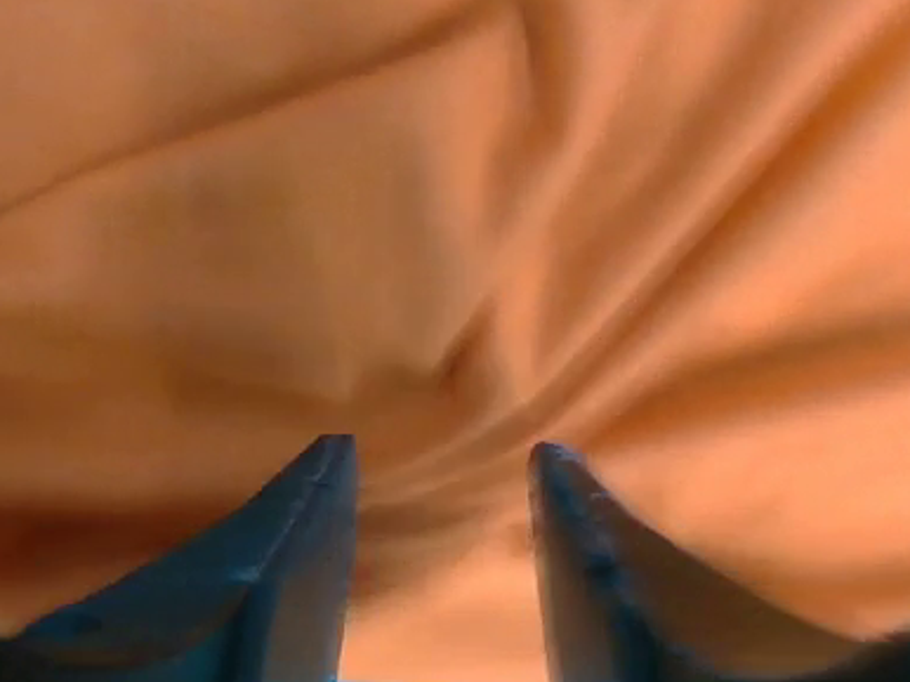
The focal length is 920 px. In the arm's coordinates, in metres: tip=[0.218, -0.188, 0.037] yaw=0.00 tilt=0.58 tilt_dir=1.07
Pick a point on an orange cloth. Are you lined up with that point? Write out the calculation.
Orange cloth: pixel (724, 133)
Spot straight below the gripper: (398, 397)
Error right in the image ~ 0.064 m
Error up in the image ~ 0.048 m
Image right, in the arm's axes = (cos(yaw), sin(yaw)) = (cos(0.00), sin(0.00)) = (1.000, 0.000)
Image up, in the arm's axes = (-sin(yaw), cos(yaw)) = (0.000, 1.000)
Move = error right * image right + error up * image up = 0.064 * (1.000, 0.000) + 0.048 * (0.000, 1.000) = (0.064, 0.048) m
Target = tip + move = (0.218, -0.188) + (0.064, 0.048) = (0.282, -0.140) m
Distance to move = sqrt(0.064**2 + 0.048**2) = 0.080 m
Lined up (within 0.02 m)? 0.080 >= 0.02, so no
